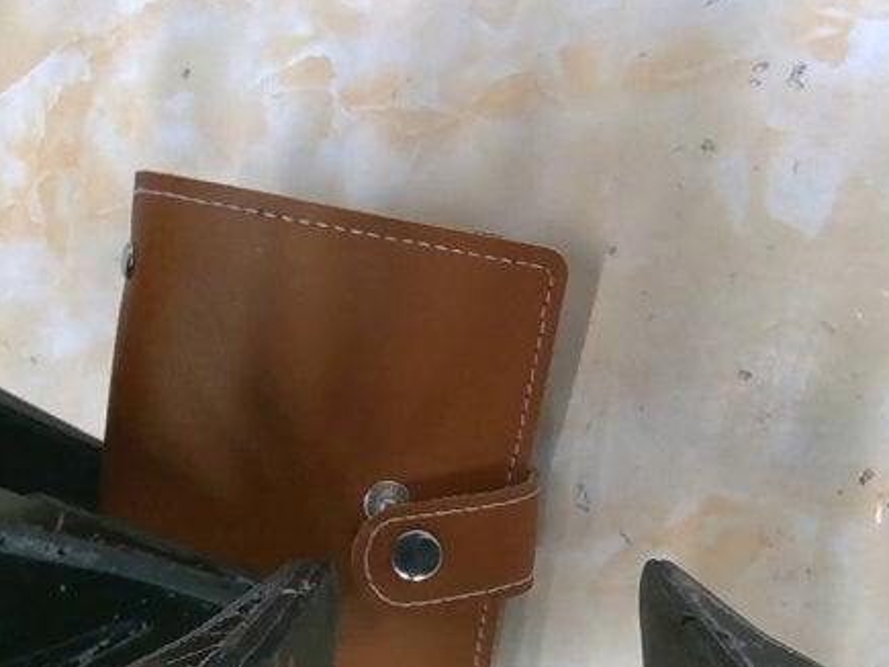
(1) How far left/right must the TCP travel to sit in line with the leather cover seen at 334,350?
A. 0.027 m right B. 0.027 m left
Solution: B. 0.027 m left
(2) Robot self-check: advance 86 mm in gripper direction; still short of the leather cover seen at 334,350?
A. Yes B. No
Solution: B. No
